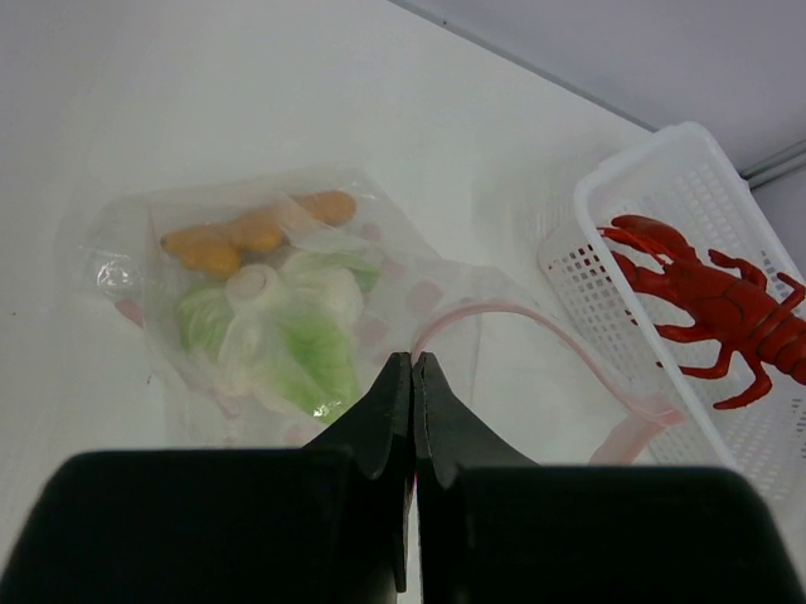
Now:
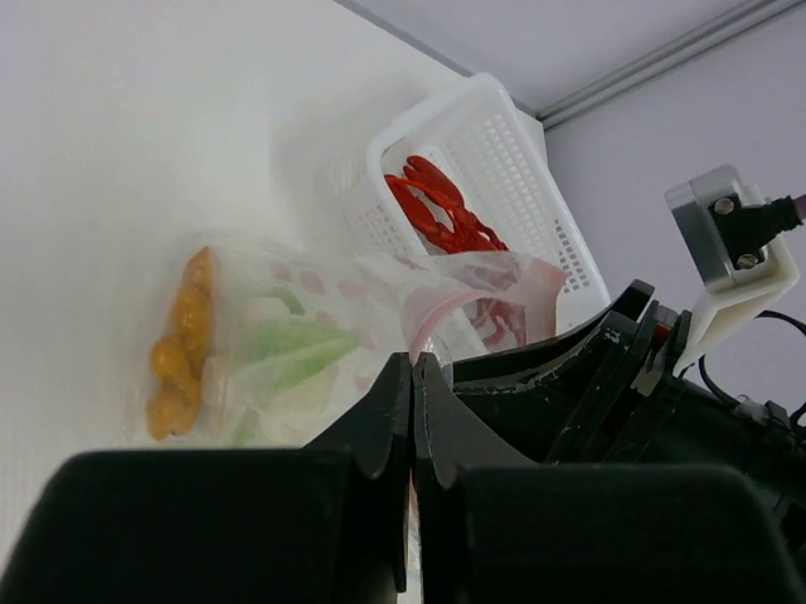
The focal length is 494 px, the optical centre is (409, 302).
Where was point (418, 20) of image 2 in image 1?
[613, 82]
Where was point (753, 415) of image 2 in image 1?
moved
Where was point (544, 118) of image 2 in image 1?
[750, 177]
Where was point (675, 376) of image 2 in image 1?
moved
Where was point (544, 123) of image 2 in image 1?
[750, 182]
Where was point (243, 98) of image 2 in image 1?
[451, 153]
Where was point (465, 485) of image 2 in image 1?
on the gripper
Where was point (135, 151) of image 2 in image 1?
[361, 195]
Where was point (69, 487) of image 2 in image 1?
on the gripper
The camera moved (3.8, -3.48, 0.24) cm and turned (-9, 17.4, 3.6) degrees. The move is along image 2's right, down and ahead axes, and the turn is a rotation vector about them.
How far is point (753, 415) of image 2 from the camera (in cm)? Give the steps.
Same point in image 1: it moved, so can't triangulate
Depth by eye ≈ 18.4 cm
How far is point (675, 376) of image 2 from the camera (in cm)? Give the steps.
Same point in image 1: it moved, so can't triangulate
Depth by eye ≈ 17.3 cm
